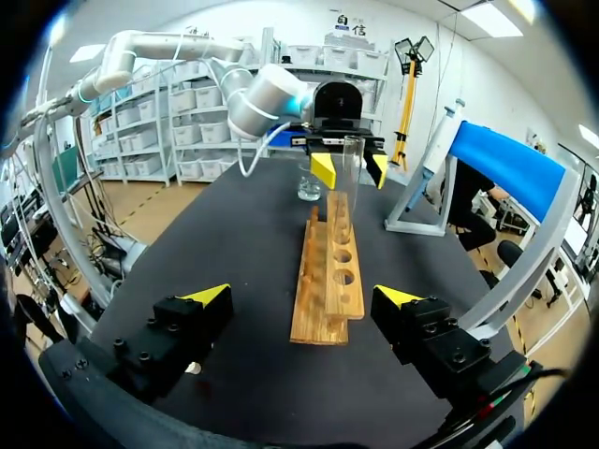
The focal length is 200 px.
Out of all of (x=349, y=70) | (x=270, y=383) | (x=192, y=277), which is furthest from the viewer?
(x=349, y=70)

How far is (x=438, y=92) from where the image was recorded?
1.633 metres

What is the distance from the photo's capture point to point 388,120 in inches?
79.03

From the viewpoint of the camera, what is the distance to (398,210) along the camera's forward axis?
1.265 ft

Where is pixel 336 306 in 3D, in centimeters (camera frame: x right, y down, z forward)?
(2.9, 7.7, 16.0)

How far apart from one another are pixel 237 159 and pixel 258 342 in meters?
2.112

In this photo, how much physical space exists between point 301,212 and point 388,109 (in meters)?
2.218

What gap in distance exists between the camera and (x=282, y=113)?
37.3 cm

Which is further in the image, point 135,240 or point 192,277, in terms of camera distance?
point 135,240

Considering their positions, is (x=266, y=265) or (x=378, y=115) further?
(x=378, y=115)

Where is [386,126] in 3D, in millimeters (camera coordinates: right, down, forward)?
(998, -1108, 2058)

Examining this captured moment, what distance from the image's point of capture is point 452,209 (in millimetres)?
1254

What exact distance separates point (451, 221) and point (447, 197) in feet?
4.319

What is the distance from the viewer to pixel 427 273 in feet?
0.976

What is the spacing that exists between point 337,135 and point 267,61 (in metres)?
1.804

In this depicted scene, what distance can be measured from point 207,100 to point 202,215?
191.9 centimetres

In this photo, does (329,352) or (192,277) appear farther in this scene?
(192,277)

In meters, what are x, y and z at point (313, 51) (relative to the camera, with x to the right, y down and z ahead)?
(0.091, -1.575, 1.375)

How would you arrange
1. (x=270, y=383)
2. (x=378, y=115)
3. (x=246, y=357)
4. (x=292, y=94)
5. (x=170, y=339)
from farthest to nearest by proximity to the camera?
(x=378, y=115)
(x=292, y=94)
(x=246, y=357)
(x=270, y=383)
(x=170, y=339)

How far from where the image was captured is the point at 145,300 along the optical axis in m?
0.210

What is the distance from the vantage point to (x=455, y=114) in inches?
8.46

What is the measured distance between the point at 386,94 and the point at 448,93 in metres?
1.118

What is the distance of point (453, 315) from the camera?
8.54 inches
